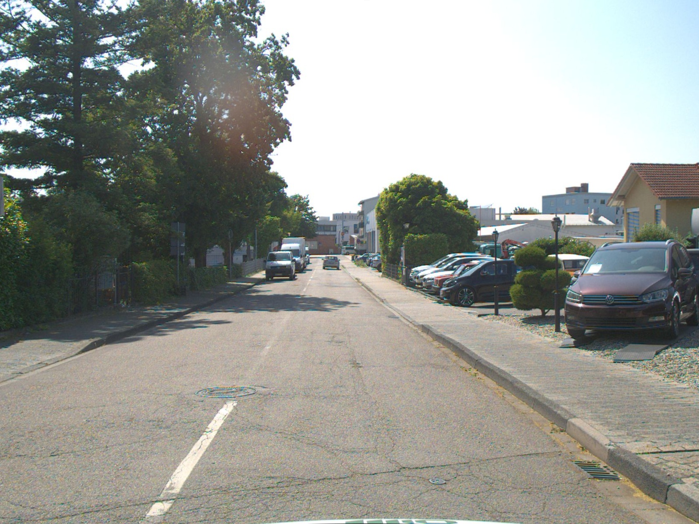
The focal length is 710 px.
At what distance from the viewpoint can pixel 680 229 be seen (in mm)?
41154

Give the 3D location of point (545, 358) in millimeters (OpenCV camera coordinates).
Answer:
(2978, 1398, 10642)

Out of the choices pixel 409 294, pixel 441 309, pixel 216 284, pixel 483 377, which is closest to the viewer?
pixel 483 377

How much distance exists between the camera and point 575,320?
12.1 m

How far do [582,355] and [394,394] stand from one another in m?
4.30

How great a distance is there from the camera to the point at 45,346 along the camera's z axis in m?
12.6

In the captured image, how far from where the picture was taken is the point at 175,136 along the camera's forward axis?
30658 millimetres

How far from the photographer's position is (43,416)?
709 cm

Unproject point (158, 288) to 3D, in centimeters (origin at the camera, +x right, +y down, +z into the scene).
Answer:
(-696, 92, 2589)

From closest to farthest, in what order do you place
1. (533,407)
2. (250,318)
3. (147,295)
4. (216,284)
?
1. (533,407)
2. (250,318)
3. (147,295)
4. (216,284)

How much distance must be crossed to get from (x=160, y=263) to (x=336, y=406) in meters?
21.5

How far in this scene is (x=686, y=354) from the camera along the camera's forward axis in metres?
10.1

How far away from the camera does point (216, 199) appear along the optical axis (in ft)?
115

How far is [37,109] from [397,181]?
24182mm

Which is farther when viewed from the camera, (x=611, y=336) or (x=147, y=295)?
(x=147, y=295)

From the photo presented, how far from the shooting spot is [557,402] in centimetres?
731

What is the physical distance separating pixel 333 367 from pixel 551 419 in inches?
155

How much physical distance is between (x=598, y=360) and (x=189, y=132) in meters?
24.7

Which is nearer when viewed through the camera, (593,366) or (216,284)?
(593,366)

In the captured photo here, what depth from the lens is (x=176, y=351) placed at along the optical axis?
12011 mm

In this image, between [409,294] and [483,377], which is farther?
[409,294]

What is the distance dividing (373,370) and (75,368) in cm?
430

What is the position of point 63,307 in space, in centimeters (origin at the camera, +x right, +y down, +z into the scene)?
(-709, 107, 1761)
